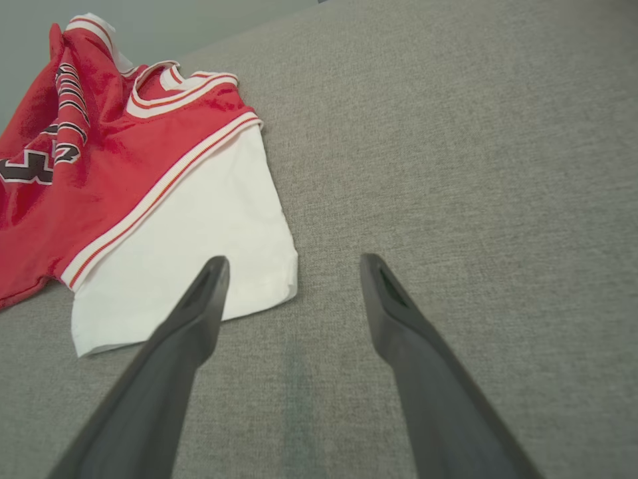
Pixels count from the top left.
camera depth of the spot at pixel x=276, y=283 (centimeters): 15.7
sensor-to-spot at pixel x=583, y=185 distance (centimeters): 14.8
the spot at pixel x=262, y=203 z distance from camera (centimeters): 18.2
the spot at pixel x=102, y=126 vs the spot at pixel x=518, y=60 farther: spot at pixel x=102, y=126
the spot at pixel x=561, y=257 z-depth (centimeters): 13.7
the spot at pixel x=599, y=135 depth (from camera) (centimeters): 15.7
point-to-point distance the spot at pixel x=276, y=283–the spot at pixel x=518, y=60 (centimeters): 18.5
